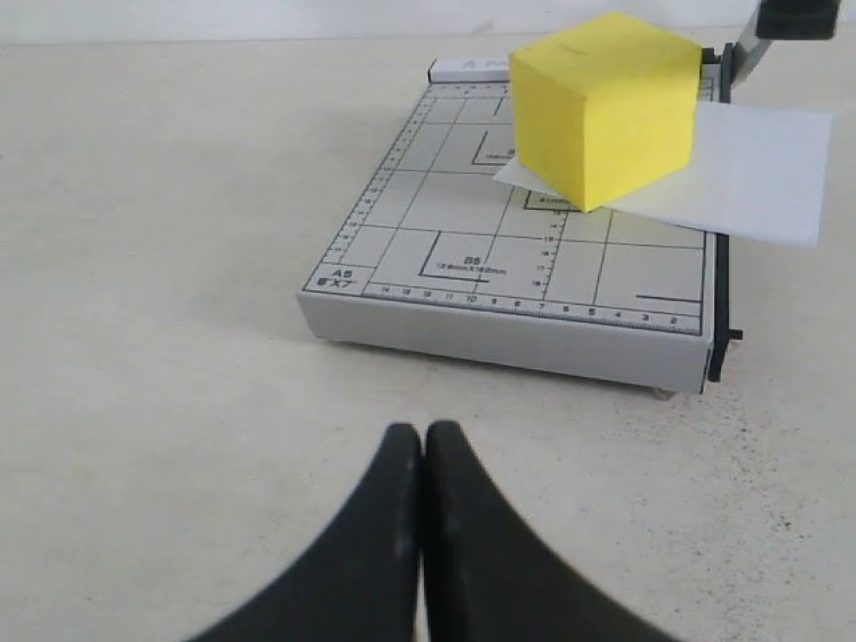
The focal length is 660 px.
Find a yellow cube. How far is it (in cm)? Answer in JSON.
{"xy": [605, 90], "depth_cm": 27.2}
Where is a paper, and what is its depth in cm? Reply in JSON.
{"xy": [751, 183], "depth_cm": 30.5}
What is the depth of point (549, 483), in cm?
25.5
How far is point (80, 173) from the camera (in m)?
0.526
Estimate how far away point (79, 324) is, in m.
0.383
